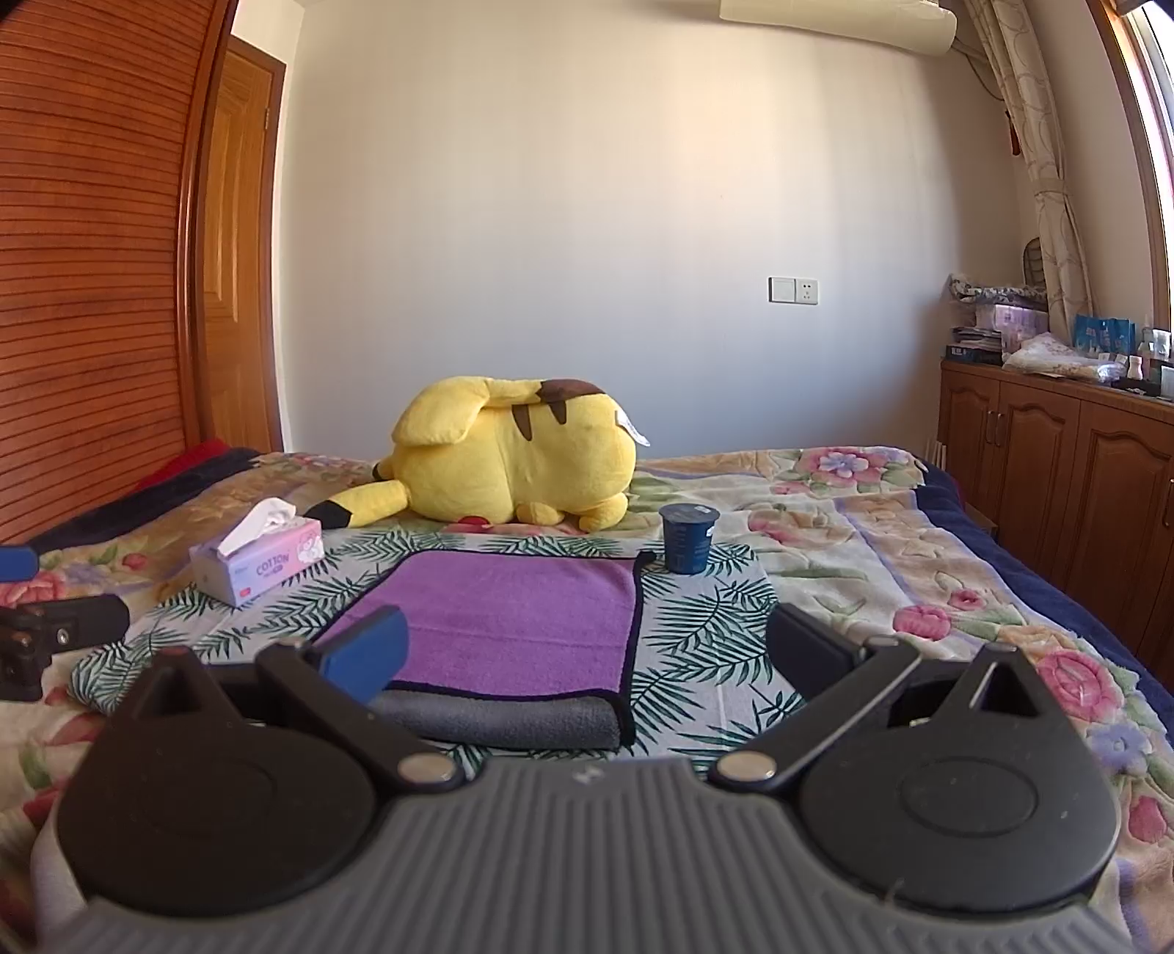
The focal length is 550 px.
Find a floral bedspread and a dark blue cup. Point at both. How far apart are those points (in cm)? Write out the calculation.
Floral bedspread: pixel (833, 525), depth ≈ 75.7 cm
Dark blue cup: pixel (687, 521), depth ≈ 57.8 cm
Difference in the image plane ≈ 26.2 cm
Depth difference = 75.7 - 57.8 = 17.9 cm
Distance = sqrt(difference in the image plane^2 + depth difference^2) = sqrt(26.2^2 + 17.9^2) = 31.7 cm
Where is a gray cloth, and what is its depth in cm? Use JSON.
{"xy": [585, 720], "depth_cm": 32.4}
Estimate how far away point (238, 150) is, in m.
1.403
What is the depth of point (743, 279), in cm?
162.0
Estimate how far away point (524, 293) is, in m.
1.709
